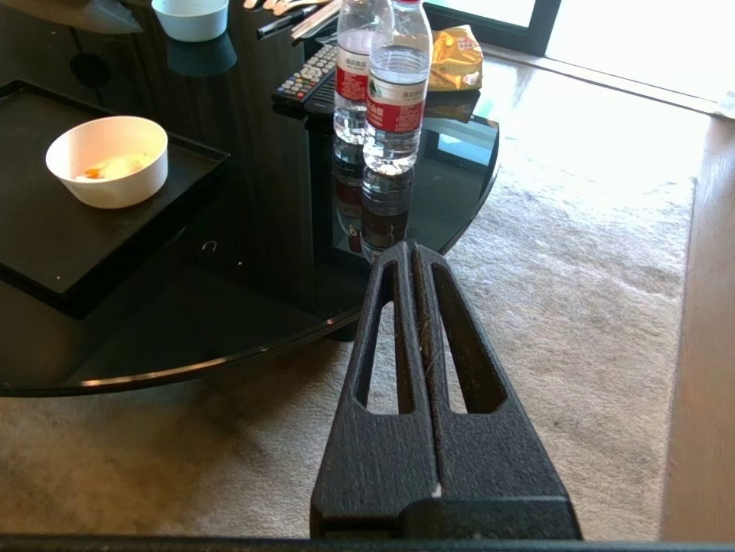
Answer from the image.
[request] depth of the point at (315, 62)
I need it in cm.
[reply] 73.4 centimeters
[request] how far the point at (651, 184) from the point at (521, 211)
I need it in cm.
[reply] 40.6 centimeters
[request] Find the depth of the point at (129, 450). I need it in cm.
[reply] 79.3 centimeters
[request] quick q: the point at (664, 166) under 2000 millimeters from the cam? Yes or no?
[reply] yes
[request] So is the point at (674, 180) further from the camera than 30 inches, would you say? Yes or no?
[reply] yes
